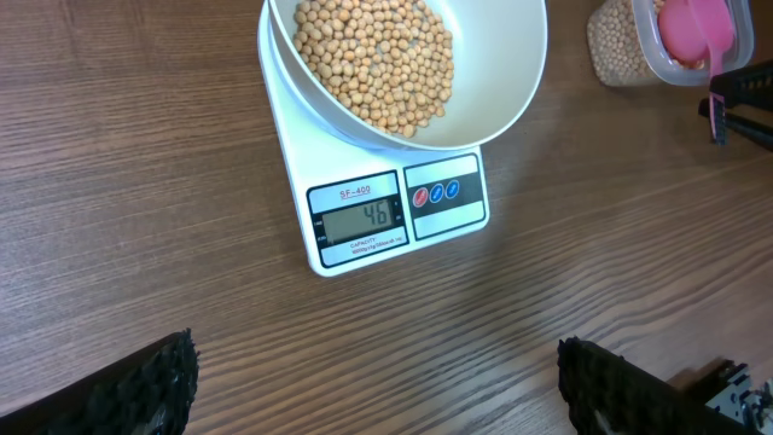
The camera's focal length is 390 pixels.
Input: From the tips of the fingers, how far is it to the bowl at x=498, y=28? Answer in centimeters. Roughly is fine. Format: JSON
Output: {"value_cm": 24}
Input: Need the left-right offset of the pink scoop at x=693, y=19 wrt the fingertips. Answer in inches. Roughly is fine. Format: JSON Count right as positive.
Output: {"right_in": 11}
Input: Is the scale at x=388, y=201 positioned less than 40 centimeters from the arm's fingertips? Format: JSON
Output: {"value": true}
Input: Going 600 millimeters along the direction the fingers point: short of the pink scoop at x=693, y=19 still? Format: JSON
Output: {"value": false}
